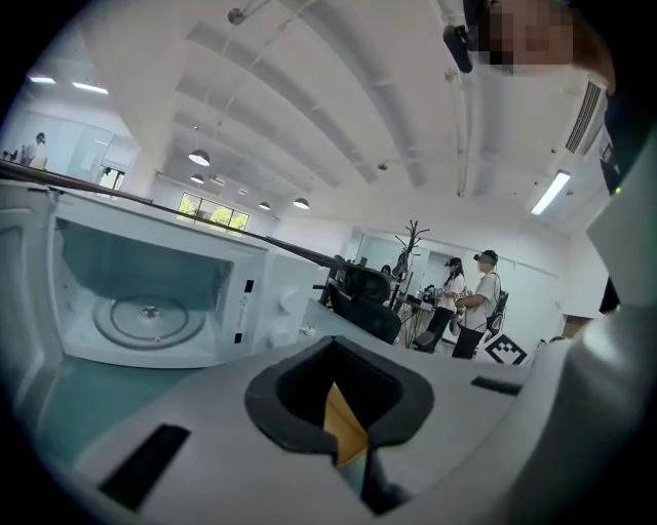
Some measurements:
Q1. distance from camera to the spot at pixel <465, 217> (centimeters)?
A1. Its depth is about 318.8 cm.

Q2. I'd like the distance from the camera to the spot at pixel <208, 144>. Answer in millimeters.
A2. Close to 3176 mm.

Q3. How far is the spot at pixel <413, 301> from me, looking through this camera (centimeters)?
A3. It's about 241.5 cm away.

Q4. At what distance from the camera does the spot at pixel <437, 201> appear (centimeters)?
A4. It's roughly 362.5 cm from the lens.

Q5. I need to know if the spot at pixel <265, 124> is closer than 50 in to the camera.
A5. no

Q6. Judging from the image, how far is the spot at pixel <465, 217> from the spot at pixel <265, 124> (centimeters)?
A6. It comes to 560.1 cm.

